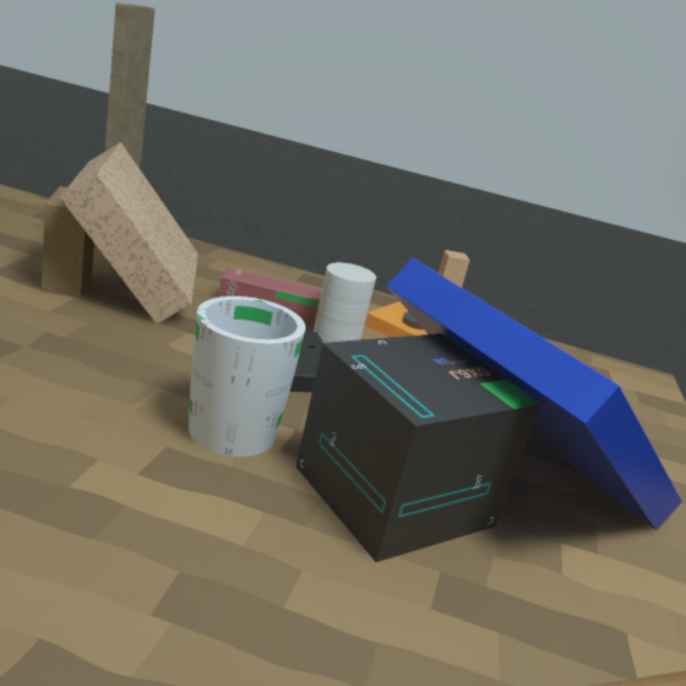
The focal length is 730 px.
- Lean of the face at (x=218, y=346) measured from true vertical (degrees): 1
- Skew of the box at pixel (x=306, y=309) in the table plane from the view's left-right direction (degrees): 6
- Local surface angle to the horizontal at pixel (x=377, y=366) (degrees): 0
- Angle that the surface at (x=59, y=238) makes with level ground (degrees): 90
